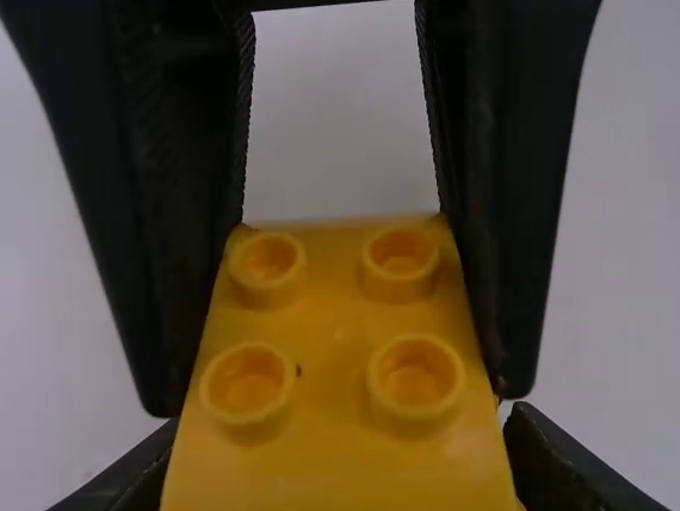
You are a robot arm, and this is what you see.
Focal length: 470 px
- Estimate the camera's range to the spot at 232,91.
- ~79 mm
- How far does the spot at 554,379 lie from the point of view of this shot?
- ~112 mm
- How far away does the spot at 611,348 sit from the point where this was shot?
- ~116 mm
